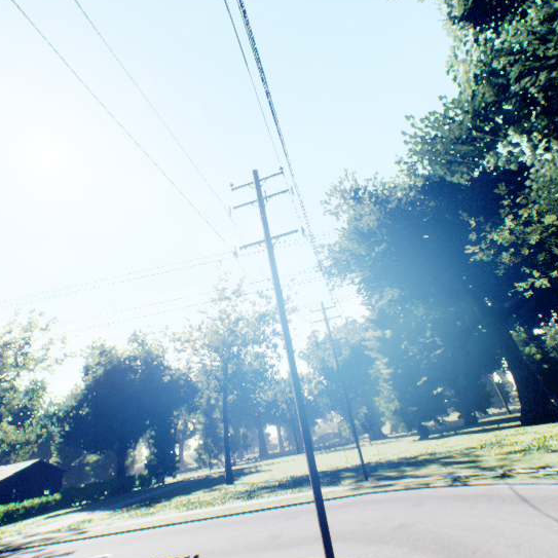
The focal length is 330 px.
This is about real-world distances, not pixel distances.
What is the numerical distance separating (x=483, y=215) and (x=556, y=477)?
2905 centimetres

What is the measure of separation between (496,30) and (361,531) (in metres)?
21.9

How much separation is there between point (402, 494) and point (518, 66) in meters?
19.3

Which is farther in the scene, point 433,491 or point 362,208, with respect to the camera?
point 362,208

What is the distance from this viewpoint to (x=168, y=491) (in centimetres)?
3904

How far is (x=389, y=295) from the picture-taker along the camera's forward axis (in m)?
48.7

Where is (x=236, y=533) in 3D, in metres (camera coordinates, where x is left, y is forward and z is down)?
(1.73, 13.26, 10.41)

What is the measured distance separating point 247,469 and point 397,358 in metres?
30.6

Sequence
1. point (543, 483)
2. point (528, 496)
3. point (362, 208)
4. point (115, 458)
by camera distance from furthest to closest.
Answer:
point (115, 458) > point (362, 208) > point (543, 483) > point (528, 496)

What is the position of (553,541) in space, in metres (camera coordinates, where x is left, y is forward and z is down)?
(-6.17, 7.46, 5.91)

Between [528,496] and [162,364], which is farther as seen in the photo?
[162,364]

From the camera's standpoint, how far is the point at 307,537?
1101cm

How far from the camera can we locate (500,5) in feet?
49.6

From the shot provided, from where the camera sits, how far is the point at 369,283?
117ft

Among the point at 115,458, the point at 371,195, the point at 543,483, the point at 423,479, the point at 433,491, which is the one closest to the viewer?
the point at 543,483

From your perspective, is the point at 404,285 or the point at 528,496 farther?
the point at 404,285

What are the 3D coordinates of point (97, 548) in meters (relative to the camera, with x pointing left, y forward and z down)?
(8.67, 15.32, 12.84)

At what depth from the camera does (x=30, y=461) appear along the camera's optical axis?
4601 centimetres

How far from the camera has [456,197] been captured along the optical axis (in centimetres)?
3935

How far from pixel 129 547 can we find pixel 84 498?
1666 inches

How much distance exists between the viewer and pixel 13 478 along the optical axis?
141ft

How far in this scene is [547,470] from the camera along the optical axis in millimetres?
14042

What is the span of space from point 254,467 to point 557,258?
52278mm
